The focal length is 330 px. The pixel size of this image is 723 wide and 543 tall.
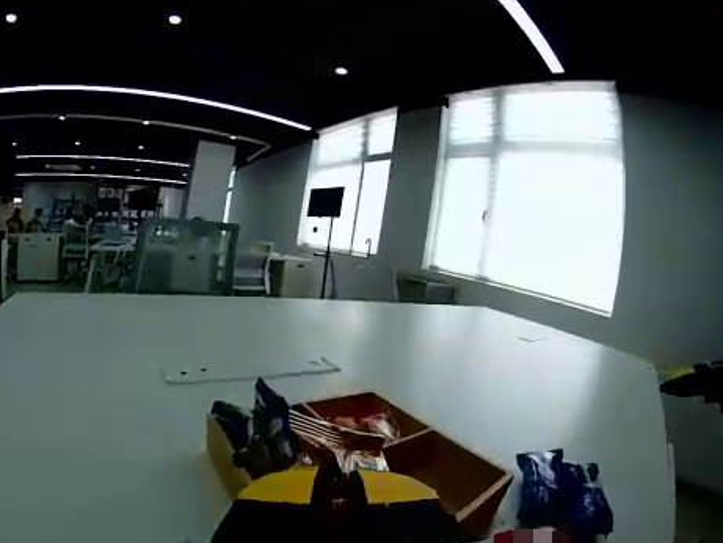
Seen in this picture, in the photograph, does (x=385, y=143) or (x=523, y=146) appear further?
(x=385, y=143)

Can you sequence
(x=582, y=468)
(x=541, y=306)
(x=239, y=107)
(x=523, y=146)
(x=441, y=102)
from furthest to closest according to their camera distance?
(x=239, y=107) > (x=441, y=102) > (x=523, y=146) > (x=541, y=306) > (x=582, y=468)

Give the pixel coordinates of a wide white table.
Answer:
(47, 404)

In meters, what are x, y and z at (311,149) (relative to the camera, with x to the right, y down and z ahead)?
(-0.707, -1.823, 4.628)

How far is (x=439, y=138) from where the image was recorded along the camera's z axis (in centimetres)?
295.2

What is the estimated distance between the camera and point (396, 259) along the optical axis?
129.19 inches

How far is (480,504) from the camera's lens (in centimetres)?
18.8

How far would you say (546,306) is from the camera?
212.2 cm

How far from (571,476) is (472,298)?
2464 mm

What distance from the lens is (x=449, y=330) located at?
3.533 feet

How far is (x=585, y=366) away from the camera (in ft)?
2.802

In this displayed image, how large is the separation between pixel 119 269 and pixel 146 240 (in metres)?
3.258

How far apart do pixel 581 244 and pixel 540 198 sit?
47.9 cm

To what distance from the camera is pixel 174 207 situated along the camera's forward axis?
531.6 centimetres

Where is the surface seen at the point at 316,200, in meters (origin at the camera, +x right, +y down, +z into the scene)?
(-0.523, -0.850, 3.805)

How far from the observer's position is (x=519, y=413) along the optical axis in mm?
465

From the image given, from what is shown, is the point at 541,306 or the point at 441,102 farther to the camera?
the point at 441,102

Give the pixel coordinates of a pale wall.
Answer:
(706,231)

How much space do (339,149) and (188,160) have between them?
10.128 ft
